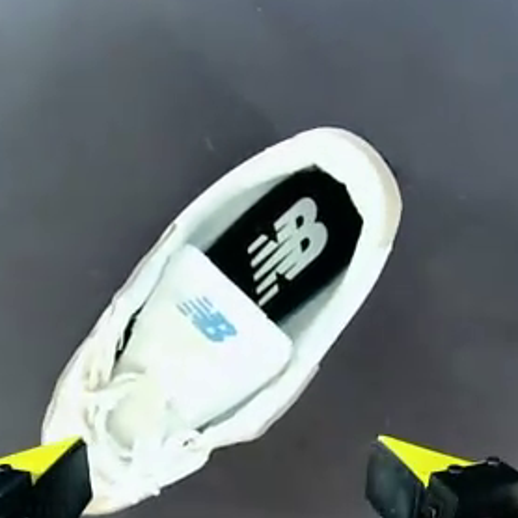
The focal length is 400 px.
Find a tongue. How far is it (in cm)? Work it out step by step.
Location: (204, 341)
Edges: (136, 320), (227, 411)
Span in the image = √((227 − 136)² + (411 − 320)²) = 129 px
Physical span ≈ 5.6 cm
Depth = focal length × physical span / span in the image = 400 × 5.6 / 129 = 17.4 cm
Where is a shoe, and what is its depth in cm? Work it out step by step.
Location: (228, 313)
Edges: (140, 261), (305, 387)
Span in the image = √((305 − 140)² + (387 − 261)²) = 208 px
Physical span ≈ 9.0 cm
Depth = focal length × physical span / span in the image = 400 × 9.0 / 208 = 17.3 cm
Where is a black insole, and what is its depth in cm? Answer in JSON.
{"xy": [286, 248], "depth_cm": 20.8}
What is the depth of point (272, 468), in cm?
26.1
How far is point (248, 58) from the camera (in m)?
0.247
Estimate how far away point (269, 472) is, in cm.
26.1
